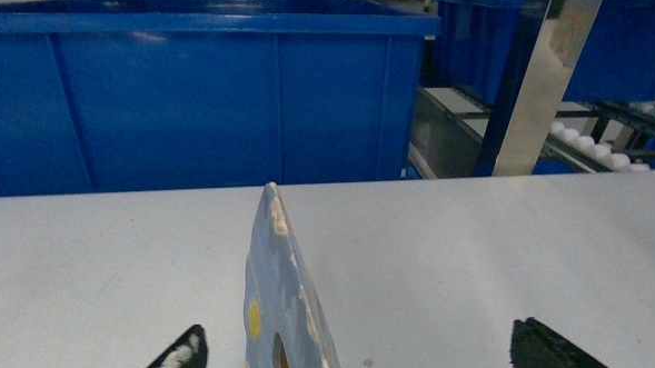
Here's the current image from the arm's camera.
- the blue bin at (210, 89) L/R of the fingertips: left
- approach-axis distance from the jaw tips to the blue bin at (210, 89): 13.5 inches
